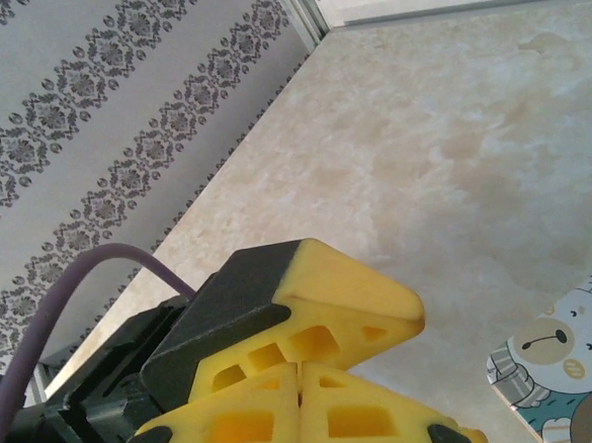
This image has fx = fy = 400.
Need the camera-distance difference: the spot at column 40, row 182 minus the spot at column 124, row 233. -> -8.9 cm
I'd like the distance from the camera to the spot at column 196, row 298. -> 11.7 cm
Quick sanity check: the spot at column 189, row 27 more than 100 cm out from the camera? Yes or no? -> No
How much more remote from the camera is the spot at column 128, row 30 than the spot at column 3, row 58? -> 7.9 cm
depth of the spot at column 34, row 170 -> 53.3 cm
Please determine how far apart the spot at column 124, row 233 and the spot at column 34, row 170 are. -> 15.3 cm
